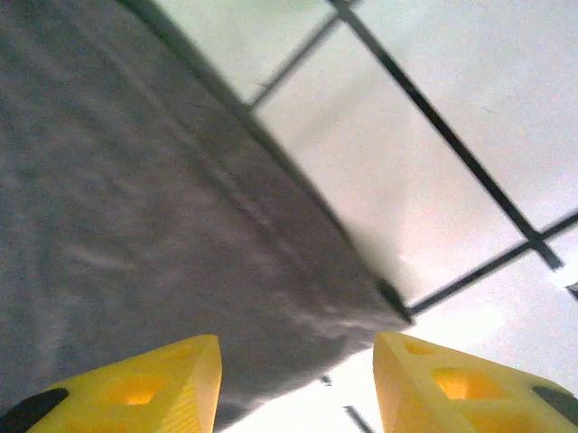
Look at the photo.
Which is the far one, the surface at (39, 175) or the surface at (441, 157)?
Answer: the surface at (39, 175)
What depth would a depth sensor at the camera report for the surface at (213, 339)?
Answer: ~0.086 meters
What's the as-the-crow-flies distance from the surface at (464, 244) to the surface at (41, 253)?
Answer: ~0.212 meters
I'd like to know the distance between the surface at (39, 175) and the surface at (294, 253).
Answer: ~0.141 meters
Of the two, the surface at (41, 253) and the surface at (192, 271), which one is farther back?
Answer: the surface at (41, 253)
